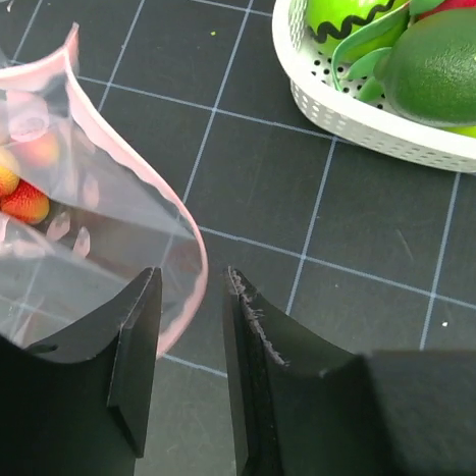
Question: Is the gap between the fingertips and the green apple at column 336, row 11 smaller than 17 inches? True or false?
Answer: true

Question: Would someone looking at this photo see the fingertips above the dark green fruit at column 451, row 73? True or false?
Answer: False.

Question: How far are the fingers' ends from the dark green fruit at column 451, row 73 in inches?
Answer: Close to 7.3 inches.

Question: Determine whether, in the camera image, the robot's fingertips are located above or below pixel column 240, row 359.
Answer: In the camera image, the robot's fingertips are above pixel column 240, row 359.

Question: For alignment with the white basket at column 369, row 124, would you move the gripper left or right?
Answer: I'm going with right.

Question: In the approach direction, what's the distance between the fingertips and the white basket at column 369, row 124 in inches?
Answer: 5.3 inches.

